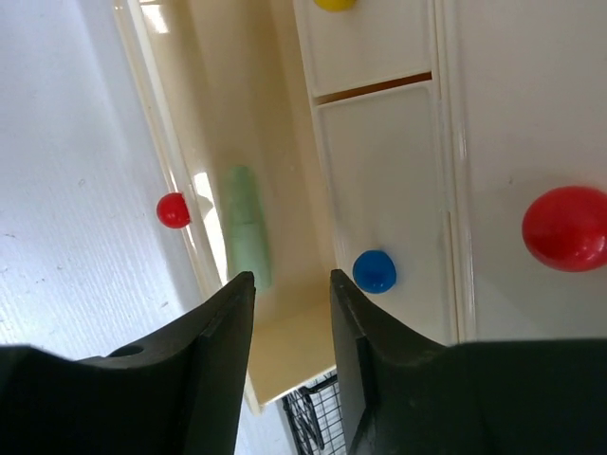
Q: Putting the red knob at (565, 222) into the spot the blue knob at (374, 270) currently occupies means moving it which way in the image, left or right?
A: left
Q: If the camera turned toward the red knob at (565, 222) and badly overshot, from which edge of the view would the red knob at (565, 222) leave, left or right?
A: left
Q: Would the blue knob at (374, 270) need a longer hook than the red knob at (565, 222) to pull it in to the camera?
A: yes
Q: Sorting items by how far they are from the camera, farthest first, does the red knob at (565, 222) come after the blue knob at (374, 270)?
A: yes
